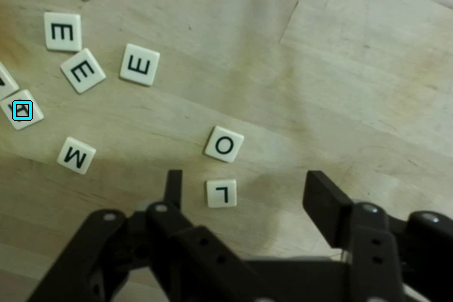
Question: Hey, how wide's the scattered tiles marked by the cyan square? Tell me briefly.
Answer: Maybe 0.8 inches.

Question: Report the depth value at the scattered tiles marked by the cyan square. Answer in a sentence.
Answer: The scattered tiles marked by the cyan square sits about 7.2 inches away.

